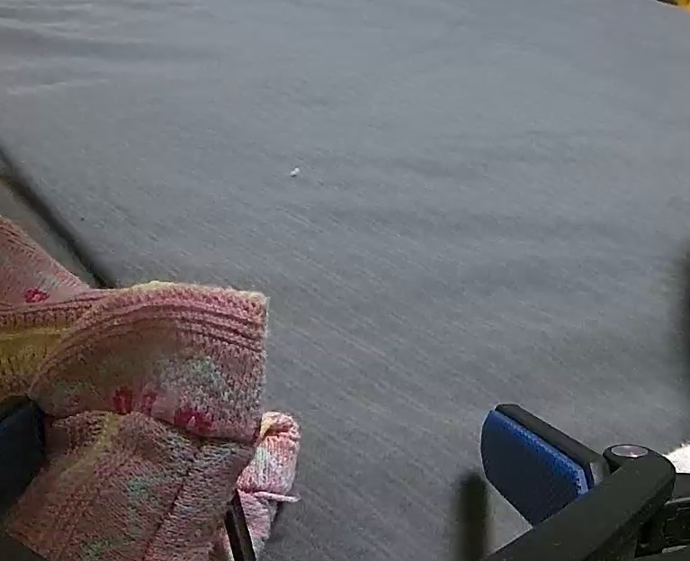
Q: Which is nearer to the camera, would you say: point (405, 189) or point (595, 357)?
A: point (595, 357)
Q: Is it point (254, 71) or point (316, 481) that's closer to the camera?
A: point (316, 481)
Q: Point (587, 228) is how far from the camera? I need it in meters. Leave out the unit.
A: 0.26
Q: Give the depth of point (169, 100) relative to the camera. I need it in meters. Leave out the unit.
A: 0.33
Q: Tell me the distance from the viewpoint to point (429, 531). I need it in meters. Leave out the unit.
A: 0.15
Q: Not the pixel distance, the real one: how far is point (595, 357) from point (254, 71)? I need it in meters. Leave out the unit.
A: 0.26
